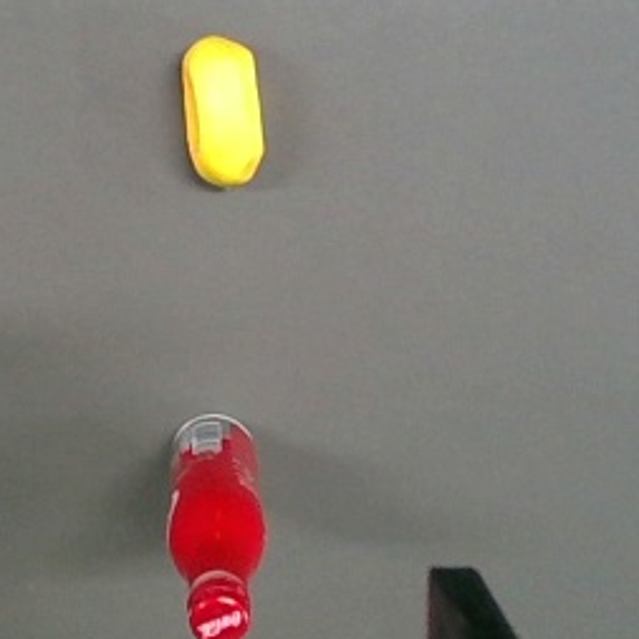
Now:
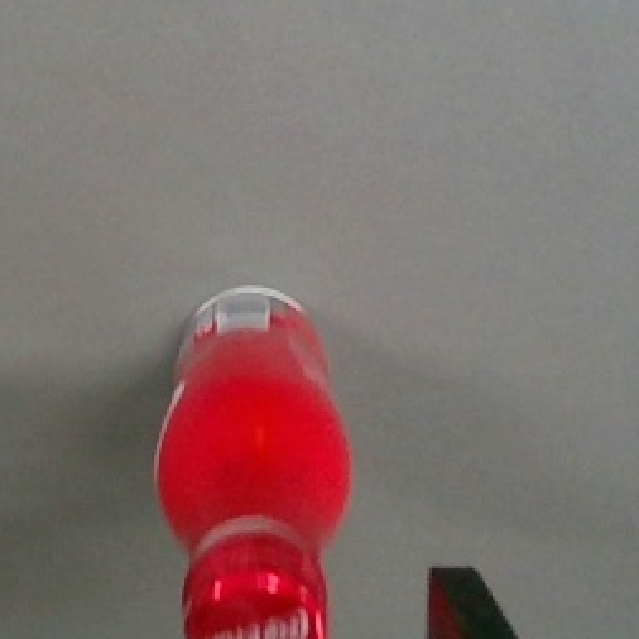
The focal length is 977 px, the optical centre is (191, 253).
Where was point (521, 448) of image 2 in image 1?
[374, 496]
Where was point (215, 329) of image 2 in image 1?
[191, 450]
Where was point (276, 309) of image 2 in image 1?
[225, 431]
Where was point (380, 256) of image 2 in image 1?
[283, 393]
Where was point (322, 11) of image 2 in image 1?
[239, 259]
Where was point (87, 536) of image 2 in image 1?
[121, 565]
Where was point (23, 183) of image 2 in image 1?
[72, 365]
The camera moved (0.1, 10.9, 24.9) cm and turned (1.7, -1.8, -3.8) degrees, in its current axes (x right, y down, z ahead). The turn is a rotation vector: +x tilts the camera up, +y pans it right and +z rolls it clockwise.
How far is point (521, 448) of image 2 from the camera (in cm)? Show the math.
Same point in image 1: (374, 496)
Lens distortion: small
With the camera's turn undone = (374, 496) rotated by (-1.7, 1.8, 3.8) degrees = (390, 541)
Parallax in x = 390 - 521 = -131 px
Pixels from centre = 390 - 191 = 199 px
Depth = (focal length * move right - pixels from centre * move ahead) / parallax = (977 * 0.1 - 199 * 24.9) / (-131) = (97.7 - 4955.1) / (-131) = -4857.4 / (-131) = 37.1 cm
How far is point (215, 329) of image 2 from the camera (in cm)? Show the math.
Same point in image 1: (191, 450)
Lens distortion: small
With the camera's turn undone = (191, 450) rotated by (-1.7, 1.8, 3.8) degrees = (208, 481)
Parallax in y = 481 - 329 = 152 px
Pixels from centre = 481 - 253 = 228 px
Depth = (focal length * move down - pixels from centre * move ahead) / parallax = (977 * 10.9 - 228 * 24.9) / 152 = (10649.3 - 5677.2) / 152 = 4972.1 / 152 = 32.7 cm
